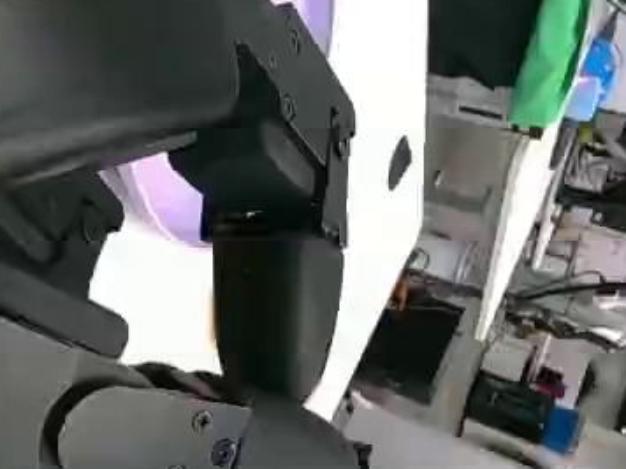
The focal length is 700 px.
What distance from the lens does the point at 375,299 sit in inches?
31.82

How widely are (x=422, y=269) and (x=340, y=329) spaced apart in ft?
6.546

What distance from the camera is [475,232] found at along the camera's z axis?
1443 millimetres

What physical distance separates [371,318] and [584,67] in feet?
2.659

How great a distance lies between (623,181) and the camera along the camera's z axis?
2468mm

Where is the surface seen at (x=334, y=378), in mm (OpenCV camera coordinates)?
(23, 154, 731)

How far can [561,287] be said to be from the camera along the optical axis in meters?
2.404

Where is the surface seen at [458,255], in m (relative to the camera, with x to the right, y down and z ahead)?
(0.530, 0.083, 2.622)

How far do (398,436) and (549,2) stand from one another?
258.6 centimetres

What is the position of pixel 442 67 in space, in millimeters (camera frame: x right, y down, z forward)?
(187, -243, 1063)

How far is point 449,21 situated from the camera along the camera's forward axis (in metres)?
1.007

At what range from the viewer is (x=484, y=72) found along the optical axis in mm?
1045

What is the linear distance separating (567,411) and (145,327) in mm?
4444

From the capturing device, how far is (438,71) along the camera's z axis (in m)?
1.072

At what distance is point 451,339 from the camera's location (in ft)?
8.865

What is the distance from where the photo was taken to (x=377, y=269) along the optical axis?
2.567ft

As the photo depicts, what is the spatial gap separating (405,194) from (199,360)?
0.423 metres
